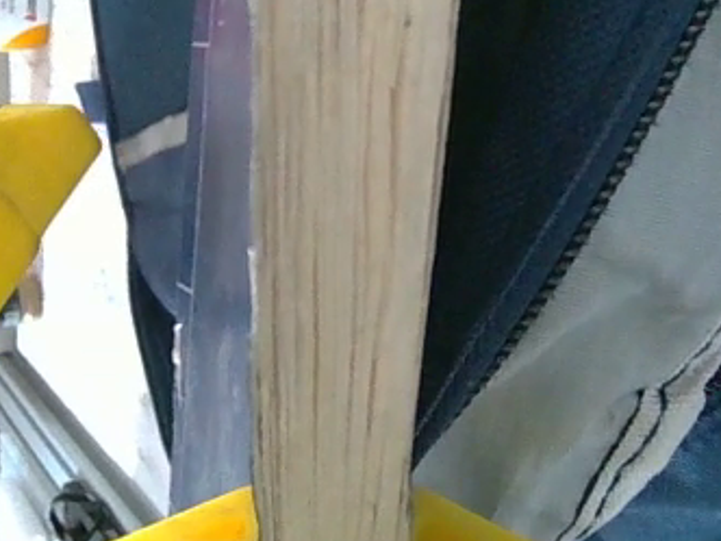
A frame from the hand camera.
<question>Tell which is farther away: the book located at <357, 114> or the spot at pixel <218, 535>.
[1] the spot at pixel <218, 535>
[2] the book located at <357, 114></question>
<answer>[1] the spot at pixel <218, 535></answer>
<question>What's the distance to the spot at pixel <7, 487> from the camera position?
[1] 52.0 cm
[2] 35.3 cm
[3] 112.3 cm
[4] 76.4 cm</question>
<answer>[4] 76.4 cm</answer>
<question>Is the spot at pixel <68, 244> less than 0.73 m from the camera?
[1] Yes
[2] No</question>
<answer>[1] Yes</answer>
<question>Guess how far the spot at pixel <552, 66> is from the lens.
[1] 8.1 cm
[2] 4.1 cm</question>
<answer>[1] 8.1 cm</answer>
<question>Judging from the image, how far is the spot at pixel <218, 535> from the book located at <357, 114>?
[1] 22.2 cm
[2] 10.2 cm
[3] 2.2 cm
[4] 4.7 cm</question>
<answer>[4] 4.7 cm</answer>
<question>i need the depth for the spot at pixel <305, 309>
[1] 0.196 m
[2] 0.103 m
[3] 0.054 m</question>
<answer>[3] 0.054 m</answer>
